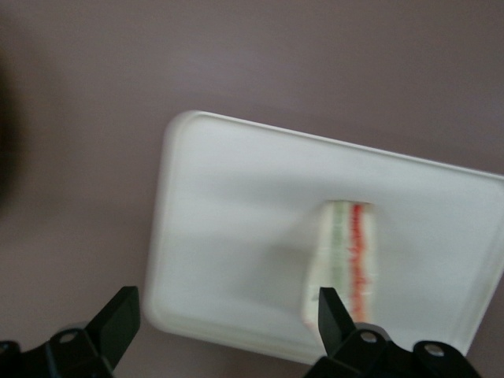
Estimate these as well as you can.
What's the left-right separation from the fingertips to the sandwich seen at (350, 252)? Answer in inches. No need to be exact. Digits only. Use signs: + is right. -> 4
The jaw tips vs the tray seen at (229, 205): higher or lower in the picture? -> lower
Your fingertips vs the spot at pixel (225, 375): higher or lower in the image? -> higher
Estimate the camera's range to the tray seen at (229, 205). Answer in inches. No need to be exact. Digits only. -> 14
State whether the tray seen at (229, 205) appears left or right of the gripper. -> left
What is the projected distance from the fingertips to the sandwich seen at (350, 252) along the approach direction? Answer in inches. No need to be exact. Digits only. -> 6
